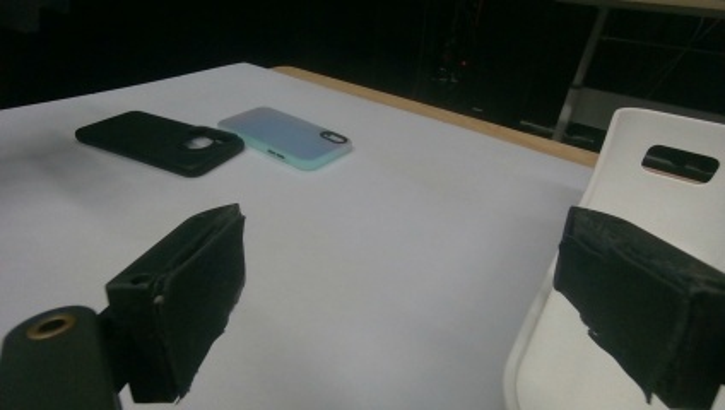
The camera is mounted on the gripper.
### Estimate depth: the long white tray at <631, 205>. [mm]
Measured from the camera, the long white tray at <631, 205> is 281 mm away.

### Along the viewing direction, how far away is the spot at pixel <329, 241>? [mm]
Seen from the camera, the spot at pixel <329, 241> lies at a depth of 271 mm.

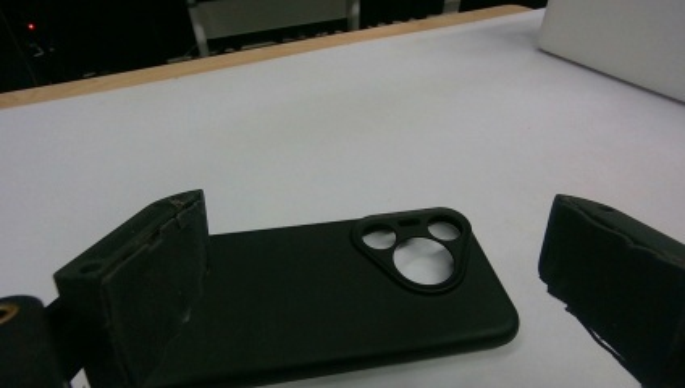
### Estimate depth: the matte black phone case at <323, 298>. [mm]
Measured from the camera, the matte black phone case at <323, 298> is 156 mm away.

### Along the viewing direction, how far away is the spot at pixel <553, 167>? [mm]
Seen from the camera, the spot at pixel <553, 167> lies at a depth of 244 mm.

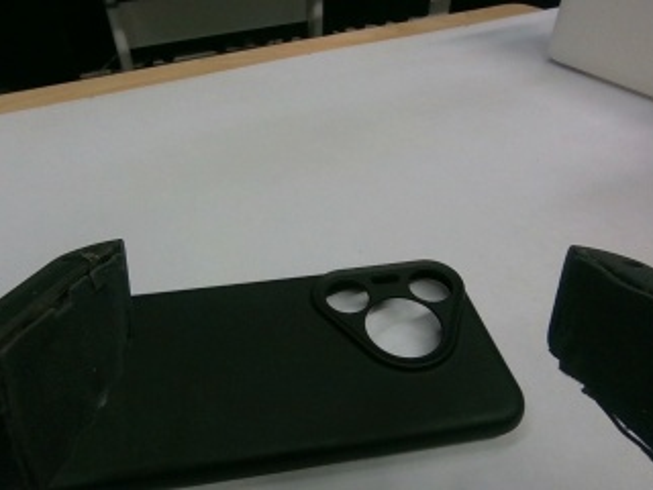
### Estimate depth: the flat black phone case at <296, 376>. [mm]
Measured from the camera, the flat black phone case at <296, 376> is 155 mm away.

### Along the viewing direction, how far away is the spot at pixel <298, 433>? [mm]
Seen from the camera, the spot at pixel <298, 433> lies at a depth of 140 mm.

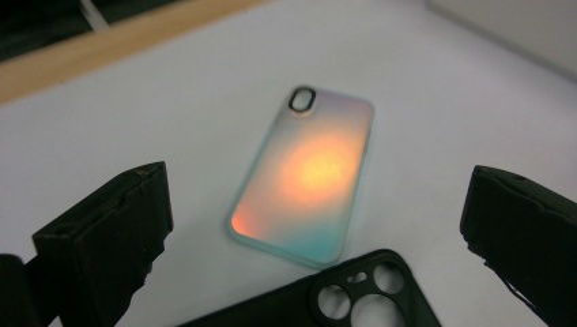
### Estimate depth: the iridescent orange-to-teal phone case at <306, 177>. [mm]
Measured from the camera, the iridescent orange-to-teal phone case at <306, 177> is 217 mm away.

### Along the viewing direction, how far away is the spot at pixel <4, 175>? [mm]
Seen from the camera, the spot at pixel <4, 175> lies at a depth of 212 mm.

